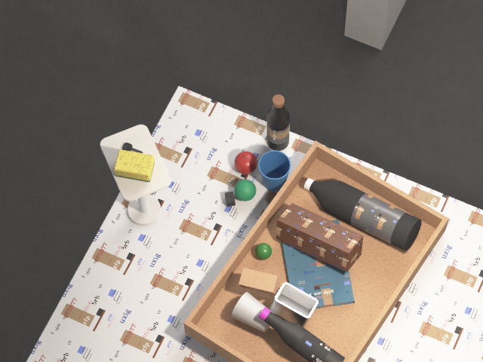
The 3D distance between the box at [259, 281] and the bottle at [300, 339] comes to 0.6 feet.
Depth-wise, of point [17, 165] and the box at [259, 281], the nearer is the box at [259, 281].
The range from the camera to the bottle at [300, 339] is 11.8 feet.
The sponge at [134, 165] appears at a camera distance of 11.6 feet.
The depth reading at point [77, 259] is 15.6 feet.
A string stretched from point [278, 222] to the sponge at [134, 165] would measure 1.4 feet.
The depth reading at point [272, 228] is 12.5 feet.
